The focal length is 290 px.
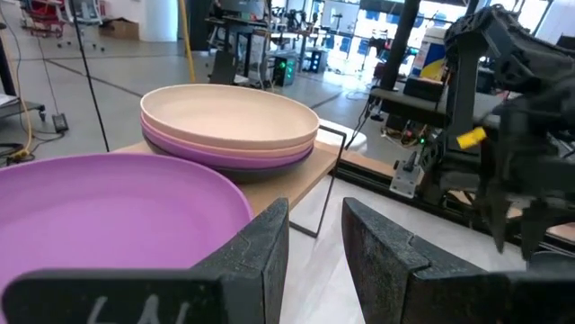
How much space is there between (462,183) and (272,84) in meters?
4.094

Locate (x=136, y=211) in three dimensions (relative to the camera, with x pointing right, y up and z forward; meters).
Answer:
(-0.120, -0.036, 0.226)

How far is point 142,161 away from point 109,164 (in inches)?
1.01

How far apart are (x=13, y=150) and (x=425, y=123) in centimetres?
243.6

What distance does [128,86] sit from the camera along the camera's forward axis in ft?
11.090

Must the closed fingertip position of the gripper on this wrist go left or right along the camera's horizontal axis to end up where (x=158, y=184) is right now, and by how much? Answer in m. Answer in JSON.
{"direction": "left", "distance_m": 0.117}

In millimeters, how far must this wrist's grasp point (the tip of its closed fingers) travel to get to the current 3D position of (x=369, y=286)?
36

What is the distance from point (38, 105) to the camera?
233.8 centimetres

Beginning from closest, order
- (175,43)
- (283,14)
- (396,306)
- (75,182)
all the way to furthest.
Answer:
(396,306) → (75,182) → (283,14) → (175,43)

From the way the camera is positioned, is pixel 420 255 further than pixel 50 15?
No

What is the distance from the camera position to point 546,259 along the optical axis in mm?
473

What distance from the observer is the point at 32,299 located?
0.115 ft

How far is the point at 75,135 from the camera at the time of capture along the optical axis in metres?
2.251

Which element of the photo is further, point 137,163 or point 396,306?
point 137,163

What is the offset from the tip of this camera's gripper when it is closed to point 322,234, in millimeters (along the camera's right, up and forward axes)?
(44, -94, 363)

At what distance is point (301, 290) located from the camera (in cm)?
37.0

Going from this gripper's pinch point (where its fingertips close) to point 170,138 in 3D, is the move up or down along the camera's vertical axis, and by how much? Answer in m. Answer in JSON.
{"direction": "up", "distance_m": 0.042}

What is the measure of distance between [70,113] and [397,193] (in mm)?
2979

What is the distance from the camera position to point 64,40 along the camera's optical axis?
451.4cm

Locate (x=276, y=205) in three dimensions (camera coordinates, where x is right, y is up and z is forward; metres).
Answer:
(-0.005, -0.014, 0.098)

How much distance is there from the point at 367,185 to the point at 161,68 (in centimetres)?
444.5

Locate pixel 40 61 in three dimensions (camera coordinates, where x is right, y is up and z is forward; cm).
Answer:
(-315.2, 130.4, 364.0)

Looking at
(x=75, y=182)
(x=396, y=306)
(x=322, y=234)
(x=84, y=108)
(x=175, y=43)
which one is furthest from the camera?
(x=175, y=43)

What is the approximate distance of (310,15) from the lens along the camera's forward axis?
443.3 centimetres

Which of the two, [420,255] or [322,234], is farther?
[322,234]

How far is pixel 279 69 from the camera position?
438.7cm

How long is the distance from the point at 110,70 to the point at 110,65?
327 mm
